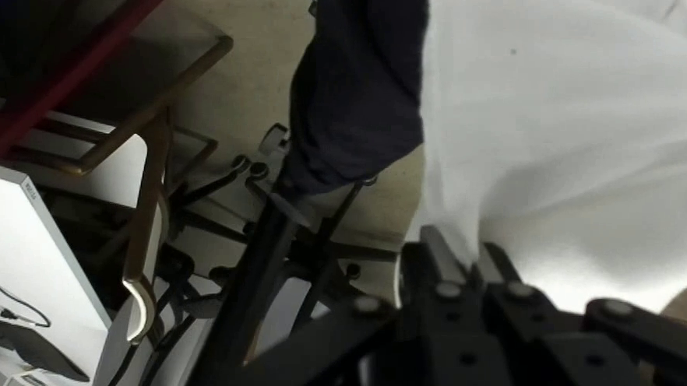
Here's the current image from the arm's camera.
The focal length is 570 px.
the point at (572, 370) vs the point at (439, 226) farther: the point at (439, 226)
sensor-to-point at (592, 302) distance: 5 inches
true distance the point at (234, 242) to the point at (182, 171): 18 inches
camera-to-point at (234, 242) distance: 92 inches
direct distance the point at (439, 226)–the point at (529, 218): 1 inch
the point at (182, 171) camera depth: 79 inches
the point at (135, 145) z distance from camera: 57 inches
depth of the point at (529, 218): 7 inches
